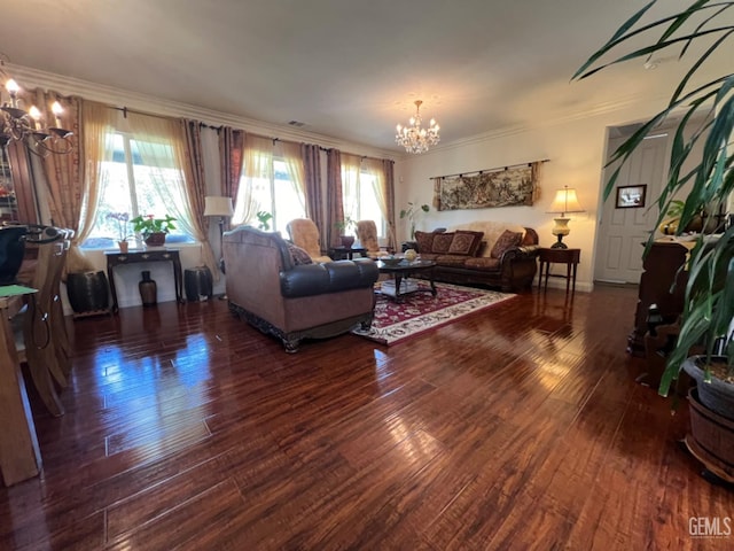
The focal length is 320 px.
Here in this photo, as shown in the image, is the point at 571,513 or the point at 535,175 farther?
the point at 535,175

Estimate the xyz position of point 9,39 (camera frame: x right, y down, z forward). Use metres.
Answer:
(-3.10, -2.04, 2.77)

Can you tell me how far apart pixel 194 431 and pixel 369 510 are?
3.23ft

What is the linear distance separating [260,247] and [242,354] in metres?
0.87

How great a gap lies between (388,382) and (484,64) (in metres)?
3.21

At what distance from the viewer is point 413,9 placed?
2.43 meters

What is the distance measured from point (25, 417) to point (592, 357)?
3.28 metres

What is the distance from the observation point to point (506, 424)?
5.38 feet

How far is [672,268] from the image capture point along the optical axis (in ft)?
6.93

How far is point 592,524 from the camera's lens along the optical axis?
1.11m

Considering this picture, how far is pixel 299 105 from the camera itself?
4.22m

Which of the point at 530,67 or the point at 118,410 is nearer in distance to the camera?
the point at 118,410

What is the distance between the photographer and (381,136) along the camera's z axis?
5.62 meters

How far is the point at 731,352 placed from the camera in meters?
1.13

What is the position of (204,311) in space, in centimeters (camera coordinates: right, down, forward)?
(-193, 43, 380)

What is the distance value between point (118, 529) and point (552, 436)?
1812mm

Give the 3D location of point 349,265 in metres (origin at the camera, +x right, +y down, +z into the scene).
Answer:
(-0.15, -0.08, 2.68)

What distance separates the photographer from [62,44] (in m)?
2.85

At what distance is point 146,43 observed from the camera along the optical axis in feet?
9.25

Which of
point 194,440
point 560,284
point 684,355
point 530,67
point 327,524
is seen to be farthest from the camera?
point 560,284

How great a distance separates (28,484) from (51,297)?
107 centimetres

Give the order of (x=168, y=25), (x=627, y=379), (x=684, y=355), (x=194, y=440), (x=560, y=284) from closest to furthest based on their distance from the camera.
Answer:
(x=684, y=355), (x=194, y=440), (x=627, y=379), (x=168, y=25), (x=560, y=284)

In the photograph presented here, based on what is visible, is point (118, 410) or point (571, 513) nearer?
point (571, 513)
